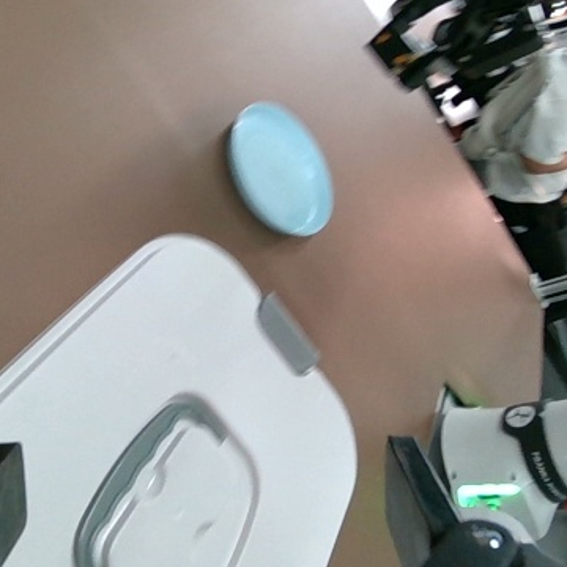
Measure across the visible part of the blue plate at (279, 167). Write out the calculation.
Real span ≈ 17.3 cm
Edges: (248, 107), (311, 233)
Span in pixels = √((311 − 248)² + (233 − 107)²) = 141 px
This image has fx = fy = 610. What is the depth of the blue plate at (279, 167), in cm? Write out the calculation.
Depth = focal length × real span / span in pixels = 610 × 17.3 / 141 = 74.8 cm
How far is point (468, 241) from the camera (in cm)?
117.6
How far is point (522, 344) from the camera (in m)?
1.194
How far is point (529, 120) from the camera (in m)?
1.876
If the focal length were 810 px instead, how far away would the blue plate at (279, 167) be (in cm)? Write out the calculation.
Depth = focal length × real span / span in pixels = 810 × 17.3 / 141 = 99.4 cm
